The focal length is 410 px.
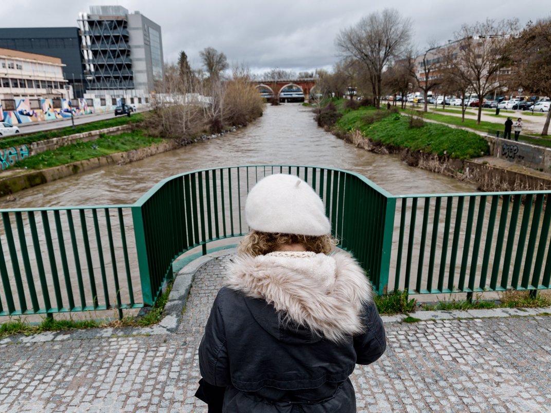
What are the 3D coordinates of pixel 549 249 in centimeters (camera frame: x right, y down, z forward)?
(275, 43, 420)

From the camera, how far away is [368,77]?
166 feet

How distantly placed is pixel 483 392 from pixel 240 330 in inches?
93.8

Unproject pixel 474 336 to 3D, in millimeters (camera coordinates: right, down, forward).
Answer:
(1771, 1155, 3704)

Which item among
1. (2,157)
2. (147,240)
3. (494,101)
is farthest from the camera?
(494,101)

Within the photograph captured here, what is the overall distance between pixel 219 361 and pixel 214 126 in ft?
125

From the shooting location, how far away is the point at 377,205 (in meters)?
4.02

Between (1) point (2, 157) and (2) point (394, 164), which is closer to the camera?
(1) point (2, 157)

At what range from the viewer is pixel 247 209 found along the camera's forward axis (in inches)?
66.5

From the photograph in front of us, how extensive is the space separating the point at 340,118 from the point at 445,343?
1757 inches

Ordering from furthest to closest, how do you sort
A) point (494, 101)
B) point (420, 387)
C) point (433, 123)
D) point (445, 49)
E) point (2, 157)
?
point (494, 101) → point (445, 49) → point (433, 123) → point (2, 157) → point (420, 387)

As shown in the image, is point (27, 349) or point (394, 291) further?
point (394, 291)

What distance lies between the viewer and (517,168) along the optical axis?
17.0 m

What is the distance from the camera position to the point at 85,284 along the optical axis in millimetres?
8393

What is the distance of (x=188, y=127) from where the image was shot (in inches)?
1315

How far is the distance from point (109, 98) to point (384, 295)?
69875 mm

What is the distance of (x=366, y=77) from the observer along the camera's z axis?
166 feet

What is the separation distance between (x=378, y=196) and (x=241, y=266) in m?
2.70

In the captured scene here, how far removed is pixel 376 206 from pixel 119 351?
2683 millimetres

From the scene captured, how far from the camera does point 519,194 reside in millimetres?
4016

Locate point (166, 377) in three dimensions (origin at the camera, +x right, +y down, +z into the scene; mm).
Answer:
(-843, 1317, 3158)

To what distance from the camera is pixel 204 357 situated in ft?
5.33

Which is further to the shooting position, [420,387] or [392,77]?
[392,77]
